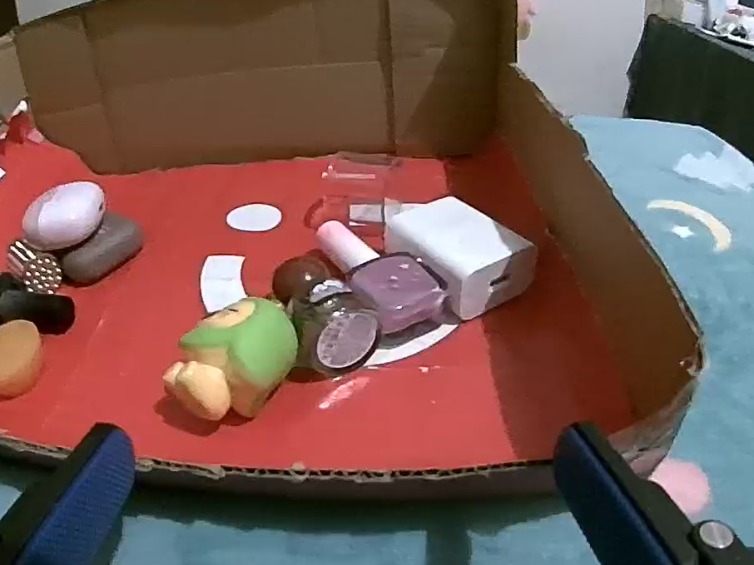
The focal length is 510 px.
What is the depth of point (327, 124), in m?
0.334
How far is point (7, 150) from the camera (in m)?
0.309
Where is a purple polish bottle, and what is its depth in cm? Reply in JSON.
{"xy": [398, 286], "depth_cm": 20.3}
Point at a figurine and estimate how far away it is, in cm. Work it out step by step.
Pixel: (240, 350)
Endpoints: (191, 411), (275, 302)
Apparent span = √((275 − 191)² + (411 − 302)²) = 138 px
Actual span ≈ 4.7 cm
Distance = focal length × actual span ÷ apparent span = 510 × 4.7 ÷ 138 = 17.4 cm
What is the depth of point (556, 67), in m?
1.213
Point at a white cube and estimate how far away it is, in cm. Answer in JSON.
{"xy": [486, 264], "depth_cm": 20.0}
